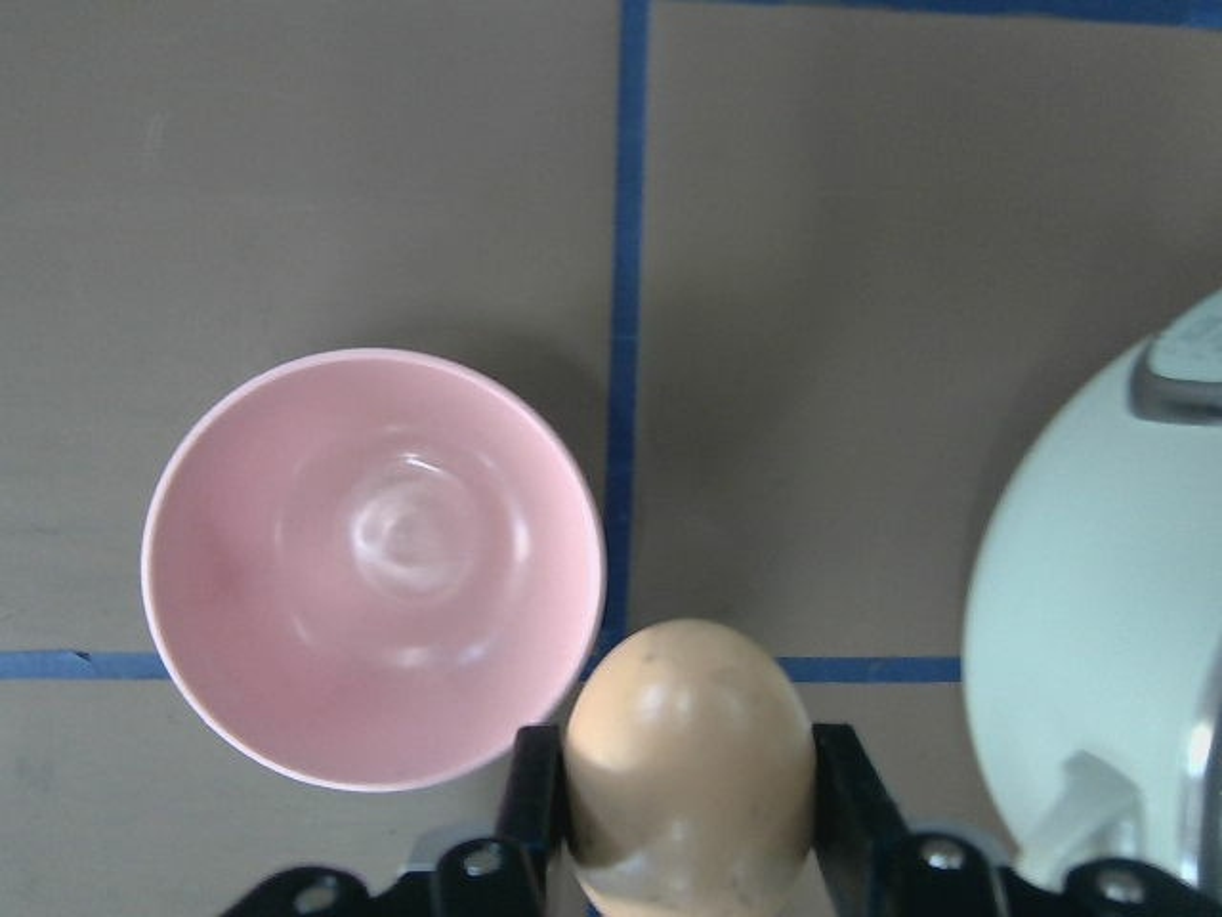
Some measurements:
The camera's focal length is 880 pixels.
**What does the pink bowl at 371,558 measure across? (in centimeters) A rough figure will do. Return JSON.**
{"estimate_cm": 13}

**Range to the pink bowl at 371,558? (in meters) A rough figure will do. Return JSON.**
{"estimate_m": 0.30}

